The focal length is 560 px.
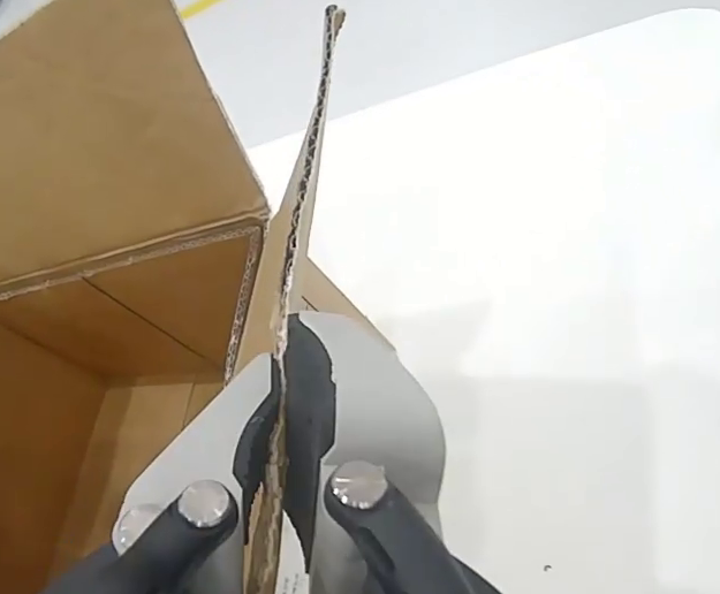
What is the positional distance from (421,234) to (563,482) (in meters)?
0.207

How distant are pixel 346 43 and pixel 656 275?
5.228 ft

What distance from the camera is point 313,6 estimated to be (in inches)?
75.57

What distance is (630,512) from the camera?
0.900 feet

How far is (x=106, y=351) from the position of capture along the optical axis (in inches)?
17.13

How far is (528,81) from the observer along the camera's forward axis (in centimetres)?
45.6

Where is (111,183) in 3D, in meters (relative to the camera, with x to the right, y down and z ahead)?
(-0.135, -0.060, 0.289)

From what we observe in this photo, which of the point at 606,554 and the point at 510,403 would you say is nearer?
the point at 606,554

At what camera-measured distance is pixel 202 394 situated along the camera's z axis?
0.443 metres

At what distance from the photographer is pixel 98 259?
13.06 inches

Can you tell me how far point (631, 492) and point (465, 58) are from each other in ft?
4.511

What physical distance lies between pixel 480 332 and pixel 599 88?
0.201 metres

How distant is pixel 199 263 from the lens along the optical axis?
1.012ft

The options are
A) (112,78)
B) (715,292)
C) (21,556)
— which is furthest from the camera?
(21,556)

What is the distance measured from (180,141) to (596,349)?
0.822ft

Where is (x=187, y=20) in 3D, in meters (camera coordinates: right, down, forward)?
(-0.733, -1.148, 2.337)

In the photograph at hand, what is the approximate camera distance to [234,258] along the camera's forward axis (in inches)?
11.81

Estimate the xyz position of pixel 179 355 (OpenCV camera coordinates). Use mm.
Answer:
(-146, 47, 421)

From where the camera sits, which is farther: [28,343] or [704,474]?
[28,343]

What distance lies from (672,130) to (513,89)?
0.415 feet

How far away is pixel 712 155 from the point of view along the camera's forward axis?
356mm

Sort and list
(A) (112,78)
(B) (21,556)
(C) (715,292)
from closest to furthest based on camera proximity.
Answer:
(A) (112,78) < (C) (715,292) < (B) (21,556)

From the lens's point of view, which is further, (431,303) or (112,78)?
(431,303)
